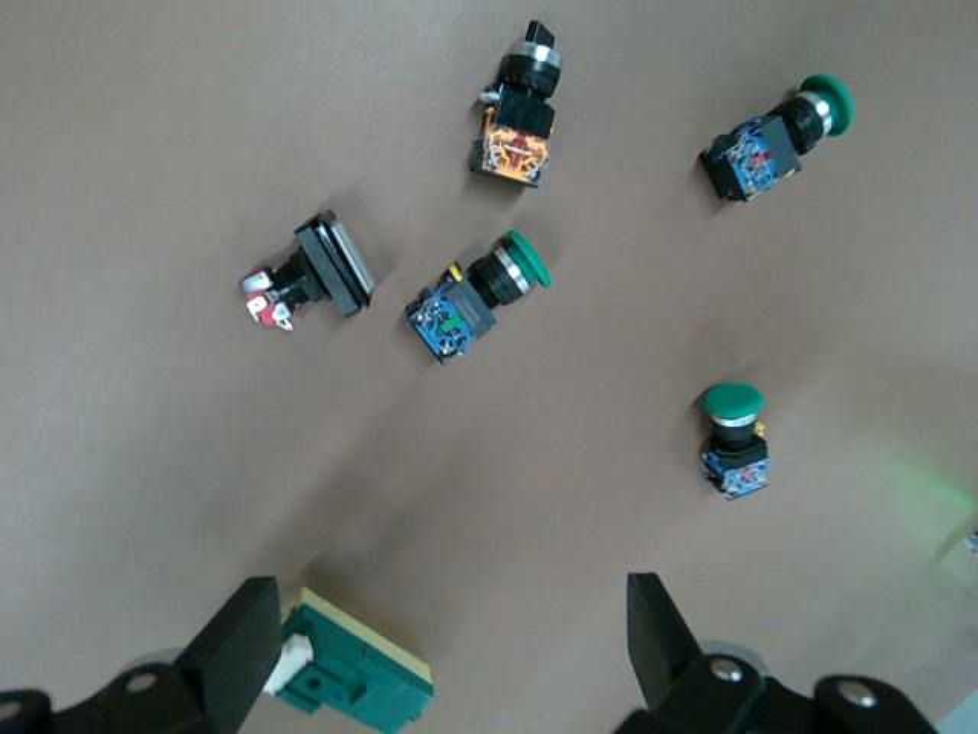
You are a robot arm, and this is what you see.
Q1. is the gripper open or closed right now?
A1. the gripper is open.

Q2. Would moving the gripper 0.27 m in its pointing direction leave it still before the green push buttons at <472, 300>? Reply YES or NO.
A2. NO

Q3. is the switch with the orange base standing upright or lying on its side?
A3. it's lying on its side.

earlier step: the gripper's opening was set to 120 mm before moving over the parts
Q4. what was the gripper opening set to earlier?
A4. it was set to 120 mm.

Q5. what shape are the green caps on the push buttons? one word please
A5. round

